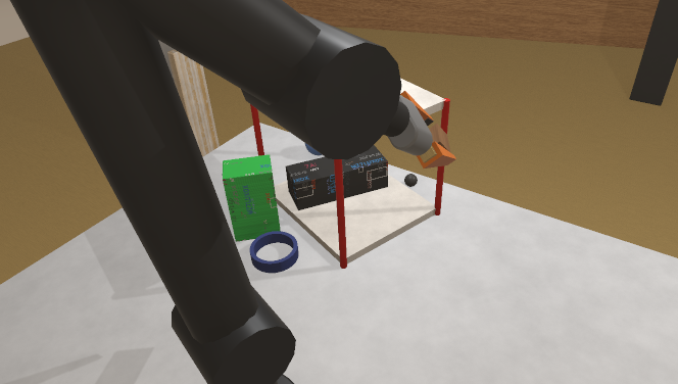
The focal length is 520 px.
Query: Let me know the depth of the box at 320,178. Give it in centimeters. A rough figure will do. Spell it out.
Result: One hundred seven centimetres
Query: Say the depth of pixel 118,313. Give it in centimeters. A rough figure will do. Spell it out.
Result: Ninety-two centimetres
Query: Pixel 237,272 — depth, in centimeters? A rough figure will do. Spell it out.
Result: Fifty-three centimetres
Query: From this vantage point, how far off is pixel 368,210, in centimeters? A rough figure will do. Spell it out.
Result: One hundred eight centimetres
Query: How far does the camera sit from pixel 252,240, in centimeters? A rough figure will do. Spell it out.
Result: One hundred five centimetres
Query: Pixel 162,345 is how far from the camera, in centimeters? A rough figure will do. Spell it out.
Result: Eighty-six centimetres
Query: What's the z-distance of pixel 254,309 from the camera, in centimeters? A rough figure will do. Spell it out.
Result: Fifty-eight centimetres
